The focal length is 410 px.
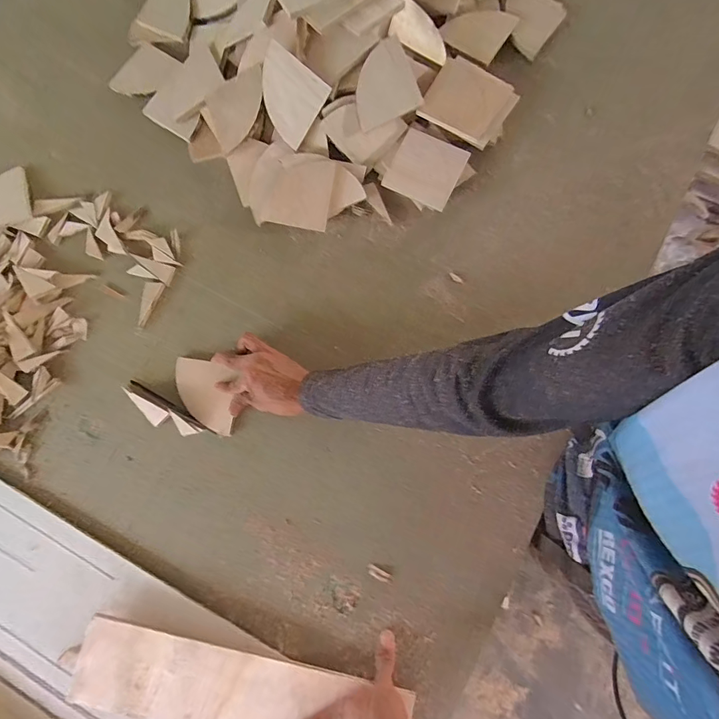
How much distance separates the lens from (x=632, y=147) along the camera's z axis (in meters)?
0.634

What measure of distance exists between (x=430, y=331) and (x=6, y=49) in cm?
87.7

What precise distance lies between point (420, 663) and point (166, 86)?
3.042ft

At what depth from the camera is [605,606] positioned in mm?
376

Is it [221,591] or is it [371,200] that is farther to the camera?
[371,200]

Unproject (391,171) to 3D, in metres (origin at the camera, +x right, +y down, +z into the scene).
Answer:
(0.048, -0.282, 0.608)

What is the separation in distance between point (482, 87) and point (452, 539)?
656 mm

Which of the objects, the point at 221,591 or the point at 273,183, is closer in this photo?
the point at 221,591

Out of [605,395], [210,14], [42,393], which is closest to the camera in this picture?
[605,395]

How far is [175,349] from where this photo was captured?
601 mm

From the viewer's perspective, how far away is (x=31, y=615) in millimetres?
532

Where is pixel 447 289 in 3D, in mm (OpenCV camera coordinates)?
(132, -105, 607)

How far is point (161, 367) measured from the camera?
597 millimetres

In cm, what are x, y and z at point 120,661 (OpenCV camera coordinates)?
(-29.7, 37.6, 50.5)

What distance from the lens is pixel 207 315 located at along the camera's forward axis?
0.610 meters

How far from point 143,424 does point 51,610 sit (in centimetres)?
25.7

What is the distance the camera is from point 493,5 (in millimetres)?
643

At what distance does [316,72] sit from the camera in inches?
22.94

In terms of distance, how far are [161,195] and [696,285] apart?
0.686 meters

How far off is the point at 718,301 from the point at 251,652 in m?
0.598

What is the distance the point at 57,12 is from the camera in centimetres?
71.6

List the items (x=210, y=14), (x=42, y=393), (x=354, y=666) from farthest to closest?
1. (x=210, y=14)
2. (x=42, y=393)
3. (x=354, y=666)

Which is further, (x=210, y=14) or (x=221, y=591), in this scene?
(x=210, y=14)
